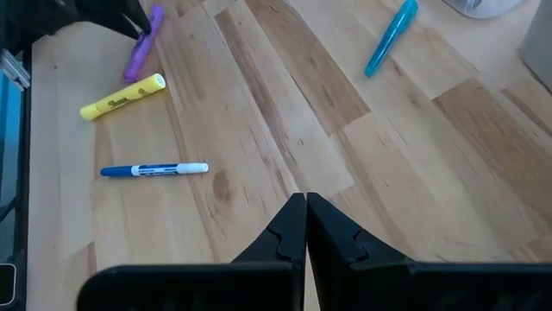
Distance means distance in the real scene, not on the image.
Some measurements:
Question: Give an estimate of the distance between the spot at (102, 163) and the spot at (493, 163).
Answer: I'd say 38.7 cm.

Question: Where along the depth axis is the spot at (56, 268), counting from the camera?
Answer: Looks like 29.6 cm.

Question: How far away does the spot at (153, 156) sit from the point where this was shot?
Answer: Looks like 30.7 cm.

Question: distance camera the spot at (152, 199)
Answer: 28.7 cm.

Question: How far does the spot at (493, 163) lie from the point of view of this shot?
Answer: The camera is 19.8 cm from the spot at (493, 163).

